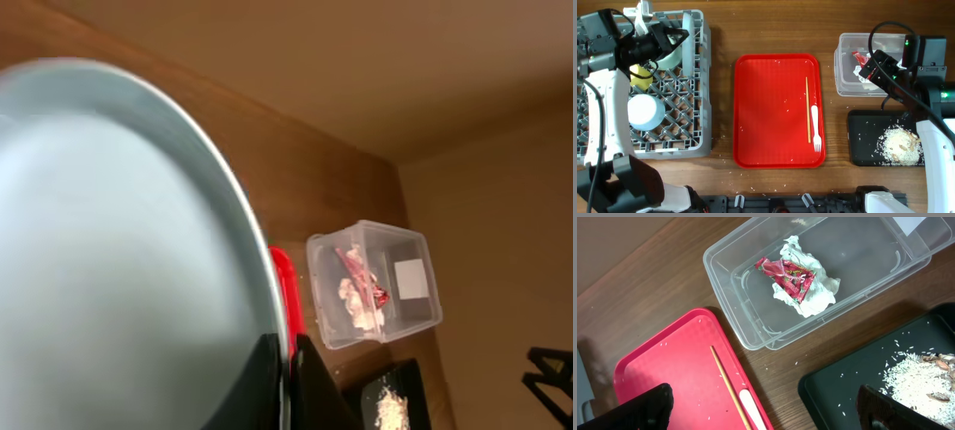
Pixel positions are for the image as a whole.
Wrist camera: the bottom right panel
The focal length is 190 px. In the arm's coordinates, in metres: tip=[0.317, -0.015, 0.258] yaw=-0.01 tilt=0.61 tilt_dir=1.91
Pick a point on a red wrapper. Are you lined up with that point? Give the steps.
Red wrapper: pixel (788, 276)
Spot straight below the gripper: (798, 362)
Error right in the picture ≈ -0.013 m
Error up in the picture ≈ 0.150 m
Picture right, in the arm's axes = (cos(yaw), sin(yaw)) = (cos(-0.01), sin(-0.01)) = (1.000, -0.010)
Picture up, in the arm's axes = (-sin(yaw), cos(yaw)) = (0.010, 1.000)
Move = error right * picture right + error up * picture up = -0.013 * (1.000, -0.010) + 0.150 * (0.010, 1.000) = (-0.011, 0.150) m
Goal = tip + move = (0.317, -0.015) + (-0.011, 0.150) = (0.306, 0.135) m
Length of the move = sqrt((-0.011)^2 + 0.150^2) = 0.150 m
Lined up (within 0.02 m)? 0.150 >= 0.02, so no
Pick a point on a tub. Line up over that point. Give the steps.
Tub: pixel (748, 329)
Spot straight below the gripper: (798, 362)
Error right in the picture ≈ -0.077 m
Error up in the picture ≈ 0.055 m
Picture right, in the arm's axes = (cos(yaw), sin(yaw)) = (cos(-0.01), sin(-0.01)) = (1.000, -0.010)
Picture up, in the arm's axes = (-sin(yaw), cos(yaw)) = (0.010, 1.000)
Move = error right * picture right + error up * picture up = -0.077 * (1.000, -0.010) + 0.055 * (0.010, 1.000) = (-0.076, 0.056) m
Goal = tip + move = (0.317, -0.015) + (-0.076, 0.056) = (0.241, 0.041) m
Length of the move = sqrt((-0.076)^2 + 0.056^2) = 0.094 m
Lined up before the move (within 0.02 m)? 0.094 >= 0.02, so no
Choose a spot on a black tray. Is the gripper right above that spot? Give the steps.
Black tray: pixel (843, 388)
Spot straight below the gripper: (798, 362)
Error right in the picture ≈ 0.075 m
Error up in the picture ≈ -0.043 m
Picture right, in the arm's axes = (cos(yaw), sin(yaw)) = (cos(-0.01), sin(-0.01)) = (1.000, -0.010)
Picture up, in the arm's axes = (-sin(yaw), cos(yaw)) = (0.010, 1.000)
Move = error right * picture right + error up * picture up = 0.075 * (1.000, -0.010) + (-0.043) * (0.010, 1.000) = (0.075, -0.044) m
Goal = tip + move = (0.317, -0.015) + (0.075, -0.044) = (0.392, -0.059) m
Length of the move = sqrt(0.075^2 + (-0.044)^2) = 0.087 m
Lined up (within 0.02 m)? 0.087 >= 0.02, so no
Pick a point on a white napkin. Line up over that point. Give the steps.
White napkin: pixel (817, 297)
Spot straight below the gripper: (798, 362)
Error right in the picture ≈ 0.035 m
Error up in the picture ≈ 0.109 m
Picture right, in the arm's axes = (cos(yaw), sin(yaw)) = (cos(-0.01), sin(-0.01)) = (1.000, -0.010)
Picture up, in the arm's axes = (-sin(yaw), cos(yaw)) = (0.010, 1.000)
Move = error right * picture right + error up * picture up = 0.035 * (1.000, -0.010) + 0.109 * (0.010, 1.000) = (0.036, 0.109) m
Goal = tip + move = (0.317, -0.015) + (0.036, 0.109) = (0.353, 0.094) m
Length of the move = sqrt(0.036^2 + 0.109^2) = 0.115 m
Lined up before the move (within 0.02 m)? 0.115 >= 0.02, so no
